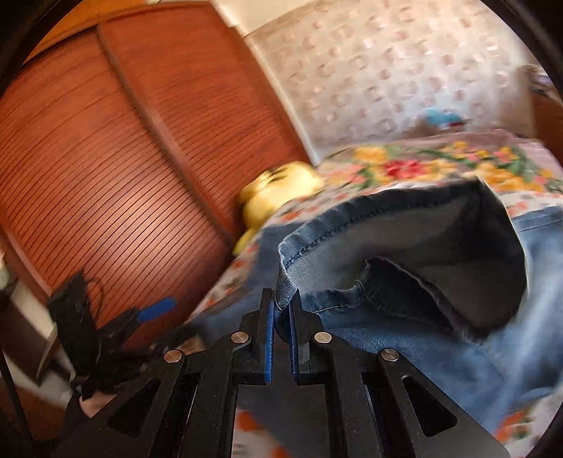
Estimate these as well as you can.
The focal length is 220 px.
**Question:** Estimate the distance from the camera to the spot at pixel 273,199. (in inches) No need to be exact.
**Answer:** 30

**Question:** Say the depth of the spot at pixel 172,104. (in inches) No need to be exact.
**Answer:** 26

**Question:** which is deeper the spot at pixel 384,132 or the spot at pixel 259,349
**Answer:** spot at pixel 384,132

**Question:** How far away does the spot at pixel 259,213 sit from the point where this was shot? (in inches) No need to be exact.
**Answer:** 30

